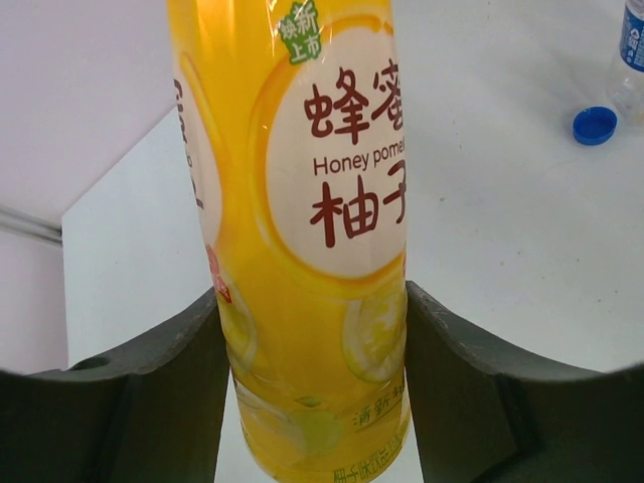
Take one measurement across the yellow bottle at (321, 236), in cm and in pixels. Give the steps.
True span: about 5.0 cm
Opposite edges: (206, 246), (406, 229)
Apparent span = sqrt((406 - 206)^2 + (246 - 229)^2) = 201 px
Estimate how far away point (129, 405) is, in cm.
6.6
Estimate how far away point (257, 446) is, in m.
0.12
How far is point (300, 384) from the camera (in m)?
0.10
